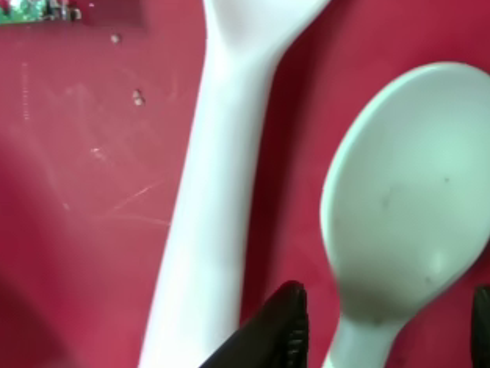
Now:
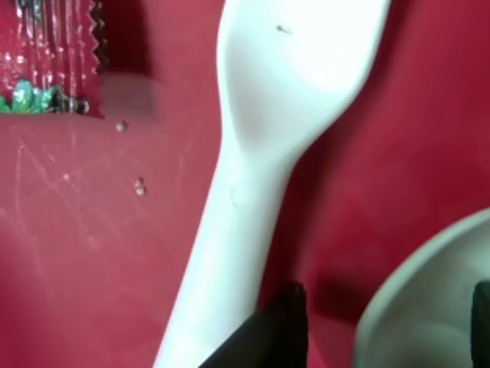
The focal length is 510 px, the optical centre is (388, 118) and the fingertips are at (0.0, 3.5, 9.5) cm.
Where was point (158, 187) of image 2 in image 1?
[154, 97]
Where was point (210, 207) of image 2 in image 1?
[200, 108]
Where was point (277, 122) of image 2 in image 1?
[259, 20]
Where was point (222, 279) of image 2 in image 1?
[216, 177]
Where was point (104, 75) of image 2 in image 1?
out of view
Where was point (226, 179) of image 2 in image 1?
[213, 79]
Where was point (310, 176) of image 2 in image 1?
[297, 83]
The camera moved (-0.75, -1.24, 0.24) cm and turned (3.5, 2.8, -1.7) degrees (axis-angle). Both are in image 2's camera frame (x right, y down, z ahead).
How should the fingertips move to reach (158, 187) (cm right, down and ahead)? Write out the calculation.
Same point in image 1: (154, 97)
Lens distortion: small
Corrected for the turn = (154, 97) rotated by (-3.5, -2.8, 1.7) degrees = (124, 121)
Shift in y = 121 - 187 = -66 px
Pixels from centre = 121 - 118 = 3 px
Depth = (focal length · move down - pixels from centre · move ahead) / shift = (510 · (-1.24) - 3 · 0.24) / (-66) = (-632.4 - 0.72) / (-66) = -633.12 / (-66) = 9.6 cm
Right of the camera = (x - centre x) · depth / focal length = (158 - 388) · 9.6 / 510 = -4.3 cm
Down from the camera = (y - centre y) · depth / focal length = (187 - 118) · 9.6 / 510 = 1.3 cm
Offset = (right, down, depth) - fingertips = (-4.3, 1.3, 9.6) - (0.0, 3.5, 9.5) = (-4.3, -2.2, 0.1) cm
Between the fingers? no
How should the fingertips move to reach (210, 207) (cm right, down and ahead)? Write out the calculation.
Same point in image 1: (200, 108)
Lens distortion: small
Corrected for the turn = (200, 108) rotated by (-3.5, -2.8, 1.7) degrees = (171, 133)
Shift in y = 133 - 207 = -74 px
Pixels from centre = 133 - 118 = 15 px
Depth = (focal length · move down - pixels from centre · move ahead) / shift = (510 · (-1.24) - 15 · 0.24) / (-74) = (-632.4 - 3.6) / (-74) = -636 / (-74) = 8.6 cm
Right of the camera = (x - centre x) · depth / focal length = (210 - 388) · 8.6 / 510 = -3.0 cm
Down from the camera = (y - centre y) · depth / focal length = (207 - 118) · 8.6 / 510 = 1.5 cm
Offset = (right, down, depth) - fingertips = (-3.0, 1.5, 8.6) - (0.0, 3.5, 9.5) = (-3.0, -2.0, -0.9) cm
Between the fingers? no
